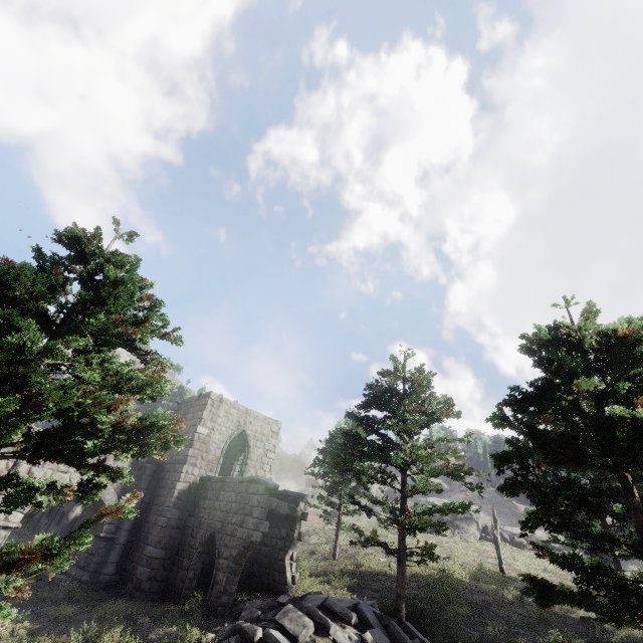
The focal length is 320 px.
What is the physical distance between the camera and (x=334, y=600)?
11297 mm

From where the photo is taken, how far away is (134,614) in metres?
12.8

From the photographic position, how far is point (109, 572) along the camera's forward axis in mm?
15523

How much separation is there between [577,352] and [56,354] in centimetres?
1069

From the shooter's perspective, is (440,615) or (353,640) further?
(440,615)

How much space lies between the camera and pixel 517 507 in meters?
66.1

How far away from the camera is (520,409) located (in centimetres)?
894

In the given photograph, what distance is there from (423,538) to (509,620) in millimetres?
19314

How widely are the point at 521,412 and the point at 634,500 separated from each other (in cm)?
285

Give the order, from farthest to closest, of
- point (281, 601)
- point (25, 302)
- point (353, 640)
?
point (281, 601) > point (353, 640) > point (25, 302)

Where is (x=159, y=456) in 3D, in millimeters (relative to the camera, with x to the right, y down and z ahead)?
(-3919, 3264, 7766)

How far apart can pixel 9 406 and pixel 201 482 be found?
51.3 feet

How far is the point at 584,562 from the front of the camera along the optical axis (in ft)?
19.7

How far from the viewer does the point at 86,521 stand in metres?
5.49

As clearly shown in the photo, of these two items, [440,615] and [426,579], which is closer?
[440,615]

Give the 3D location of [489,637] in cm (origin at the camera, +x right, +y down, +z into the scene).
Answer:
(635, 1193, 1214)

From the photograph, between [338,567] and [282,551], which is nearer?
[282,551]

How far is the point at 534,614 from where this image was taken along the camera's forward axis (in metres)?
15.4

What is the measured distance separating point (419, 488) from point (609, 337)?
9.01m

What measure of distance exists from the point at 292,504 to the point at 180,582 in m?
5.84

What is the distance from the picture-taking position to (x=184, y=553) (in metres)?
15.4

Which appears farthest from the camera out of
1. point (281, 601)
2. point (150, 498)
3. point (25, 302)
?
point (150, 498)

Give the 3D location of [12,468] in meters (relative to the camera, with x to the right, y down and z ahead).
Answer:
(-13.45, 6.41, 13.99)
